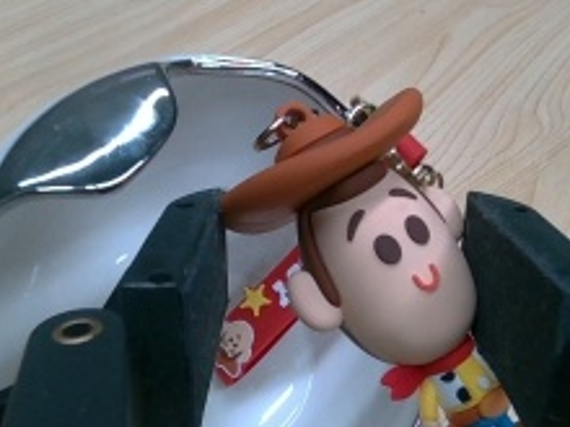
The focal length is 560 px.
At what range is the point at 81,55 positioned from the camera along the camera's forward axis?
29.5 cm

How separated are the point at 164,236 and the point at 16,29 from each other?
26.9 centimetres

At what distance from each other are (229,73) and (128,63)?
0.161 m

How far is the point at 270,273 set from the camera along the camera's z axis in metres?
0.177

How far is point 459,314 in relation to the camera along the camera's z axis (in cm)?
9.3

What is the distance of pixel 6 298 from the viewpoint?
12.4 centimetres

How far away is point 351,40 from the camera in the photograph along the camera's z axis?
1.057 feet

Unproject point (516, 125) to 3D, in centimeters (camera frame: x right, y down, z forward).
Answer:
(12.4, -4.7, 29.9)

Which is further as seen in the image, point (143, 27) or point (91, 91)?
point (143, 27)

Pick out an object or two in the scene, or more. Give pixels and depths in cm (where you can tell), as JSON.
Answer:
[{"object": "white bowl", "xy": [37, 270]}, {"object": "red tag", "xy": [252, 322], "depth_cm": 17.6}]

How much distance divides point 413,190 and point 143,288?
0.054 meters

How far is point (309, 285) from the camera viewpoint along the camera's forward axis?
103mm

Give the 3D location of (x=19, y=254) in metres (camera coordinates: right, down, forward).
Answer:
(-0.059, 0.009, 0.125)

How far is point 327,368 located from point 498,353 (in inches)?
4.16

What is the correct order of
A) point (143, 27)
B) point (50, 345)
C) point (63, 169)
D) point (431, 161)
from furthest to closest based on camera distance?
point (143, 27) → point (431, 161) → point (63, 169) → point (50, 345)

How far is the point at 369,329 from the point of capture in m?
0.096

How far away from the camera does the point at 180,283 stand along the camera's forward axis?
0.073 metres

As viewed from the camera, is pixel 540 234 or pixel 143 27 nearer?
pixel 540 234
